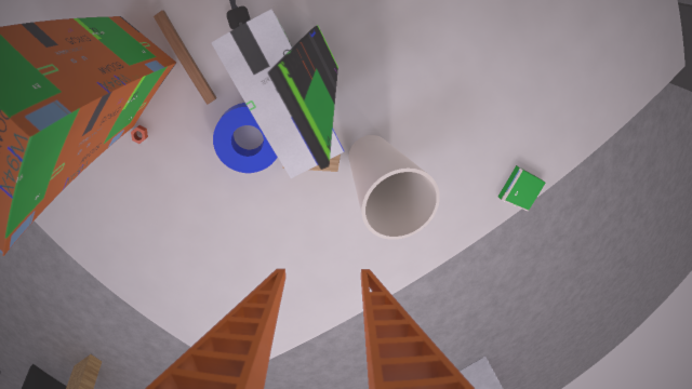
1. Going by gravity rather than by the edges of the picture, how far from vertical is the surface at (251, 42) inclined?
about 90 deg
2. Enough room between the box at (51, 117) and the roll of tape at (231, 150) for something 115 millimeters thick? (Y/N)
N
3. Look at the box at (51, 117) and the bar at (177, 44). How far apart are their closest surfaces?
about 5 millimeters
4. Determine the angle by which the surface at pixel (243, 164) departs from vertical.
about 90 deg
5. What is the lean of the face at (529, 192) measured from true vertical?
about 90 deg
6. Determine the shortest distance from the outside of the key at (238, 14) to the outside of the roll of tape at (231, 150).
about 72 millimeters
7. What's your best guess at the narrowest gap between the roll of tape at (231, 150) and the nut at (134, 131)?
about 76 millimeters
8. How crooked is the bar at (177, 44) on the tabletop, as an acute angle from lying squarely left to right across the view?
about 64 deg
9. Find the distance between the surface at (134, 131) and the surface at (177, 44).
about 99 millimeters
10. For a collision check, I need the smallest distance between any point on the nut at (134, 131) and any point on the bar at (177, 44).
about 72 millimeters
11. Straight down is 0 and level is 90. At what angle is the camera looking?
about 31 deg
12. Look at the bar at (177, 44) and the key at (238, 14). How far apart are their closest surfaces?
about 46 millimeters
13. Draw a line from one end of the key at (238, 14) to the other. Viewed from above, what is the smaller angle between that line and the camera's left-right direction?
about 76 deg
